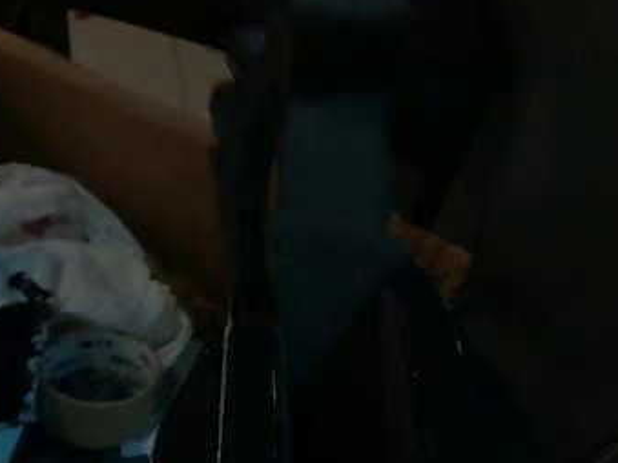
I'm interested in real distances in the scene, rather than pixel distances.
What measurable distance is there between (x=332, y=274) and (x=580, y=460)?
52.1 centimetres

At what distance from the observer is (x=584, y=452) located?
55.5 centimetres

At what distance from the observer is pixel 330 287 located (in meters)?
0.098

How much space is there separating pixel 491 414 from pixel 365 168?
47 millimetres

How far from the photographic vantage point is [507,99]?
0.597 meters

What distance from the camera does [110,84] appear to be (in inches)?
21.55

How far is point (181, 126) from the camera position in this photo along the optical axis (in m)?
0.536

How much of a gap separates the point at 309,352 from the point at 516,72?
53.7cm

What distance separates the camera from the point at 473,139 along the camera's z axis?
605 mm

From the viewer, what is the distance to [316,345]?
9.4 centimetres

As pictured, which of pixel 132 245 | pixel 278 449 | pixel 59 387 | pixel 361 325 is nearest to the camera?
pixel 278 449

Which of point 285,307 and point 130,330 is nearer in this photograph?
point 285,307

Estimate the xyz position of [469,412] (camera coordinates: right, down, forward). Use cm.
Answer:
(1.6, 1.8, 7.7)

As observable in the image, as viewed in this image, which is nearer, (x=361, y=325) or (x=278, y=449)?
(x=278, y=449)

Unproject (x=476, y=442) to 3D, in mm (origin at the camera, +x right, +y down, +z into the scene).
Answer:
(16, 20, 74)

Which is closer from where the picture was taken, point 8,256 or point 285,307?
point 285,307

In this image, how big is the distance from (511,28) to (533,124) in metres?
0.080

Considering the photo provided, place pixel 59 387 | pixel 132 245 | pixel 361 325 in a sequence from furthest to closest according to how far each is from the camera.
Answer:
pixel 132 245
pixel 59 387
pixel 361 325

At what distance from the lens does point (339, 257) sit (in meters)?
0.101

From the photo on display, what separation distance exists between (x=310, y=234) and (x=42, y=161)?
0.559 metres

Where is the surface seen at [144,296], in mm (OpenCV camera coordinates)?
(-116, 45, 519)

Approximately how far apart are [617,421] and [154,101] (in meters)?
0.395

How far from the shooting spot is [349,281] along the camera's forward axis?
9.9cm
